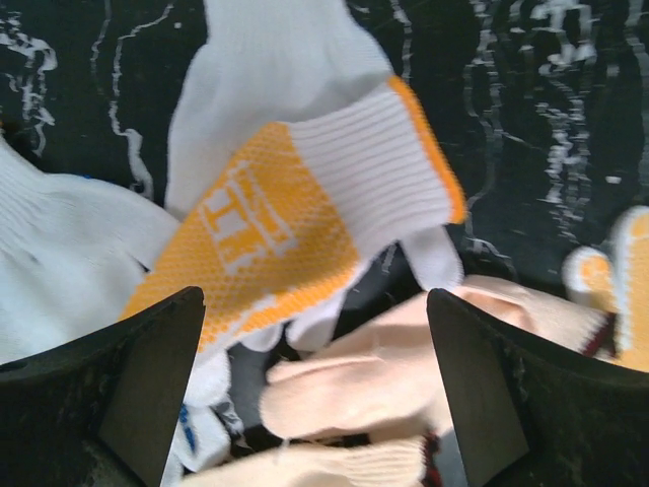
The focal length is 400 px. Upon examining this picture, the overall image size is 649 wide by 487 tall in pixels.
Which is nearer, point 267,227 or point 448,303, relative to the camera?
point 448,303

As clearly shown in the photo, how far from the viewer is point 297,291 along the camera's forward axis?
185 mm

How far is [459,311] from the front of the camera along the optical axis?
0.116 m

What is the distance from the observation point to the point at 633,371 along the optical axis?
0.072 meters

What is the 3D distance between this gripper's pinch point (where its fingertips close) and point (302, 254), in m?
0.034

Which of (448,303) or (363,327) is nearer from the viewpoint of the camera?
(448,303)

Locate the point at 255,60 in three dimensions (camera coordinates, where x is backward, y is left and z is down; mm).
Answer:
(-202, 32, -95)

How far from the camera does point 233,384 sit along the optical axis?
0.765 feet

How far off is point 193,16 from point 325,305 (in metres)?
0.171

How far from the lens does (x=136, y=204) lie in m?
0.209

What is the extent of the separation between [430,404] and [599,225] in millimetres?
145

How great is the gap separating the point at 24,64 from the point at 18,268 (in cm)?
10.8

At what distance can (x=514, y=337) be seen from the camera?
0.311 feet

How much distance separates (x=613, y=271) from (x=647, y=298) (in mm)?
27

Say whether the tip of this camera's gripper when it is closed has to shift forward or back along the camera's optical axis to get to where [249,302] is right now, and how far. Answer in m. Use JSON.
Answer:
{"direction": "forward", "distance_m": 0.027}

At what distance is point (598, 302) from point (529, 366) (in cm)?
19.6

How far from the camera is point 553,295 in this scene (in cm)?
23.6

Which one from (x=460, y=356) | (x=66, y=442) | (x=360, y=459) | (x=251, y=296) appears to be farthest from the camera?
(x=360, y=459)

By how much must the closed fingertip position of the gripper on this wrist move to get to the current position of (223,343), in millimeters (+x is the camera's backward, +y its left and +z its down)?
(-28, 41, 24)

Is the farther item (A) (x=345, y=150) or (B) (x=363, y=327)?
(B) (x=363, y=327)

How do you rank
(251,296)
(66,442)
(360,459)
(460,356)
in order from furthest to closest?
(360,459)
(251,296)
(460,356)
(66,442)

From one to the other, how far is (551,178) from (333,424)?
186 millimetres

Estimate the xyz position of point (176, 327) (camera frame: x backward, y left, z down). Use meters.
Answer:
(-0.122, 0.043, 0.025)

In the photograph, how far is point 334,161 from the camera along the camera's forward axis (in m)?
0.191

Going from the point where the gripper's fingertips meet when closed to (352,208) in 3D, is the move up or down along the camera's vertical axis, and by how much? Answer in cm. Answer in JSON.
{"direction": "up", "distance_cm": 3.7}

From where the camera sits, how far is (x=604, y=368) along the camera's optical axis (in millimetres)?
75

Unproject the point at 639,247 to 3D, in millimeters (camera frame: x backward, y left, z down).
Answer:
(-228, -187, 0)
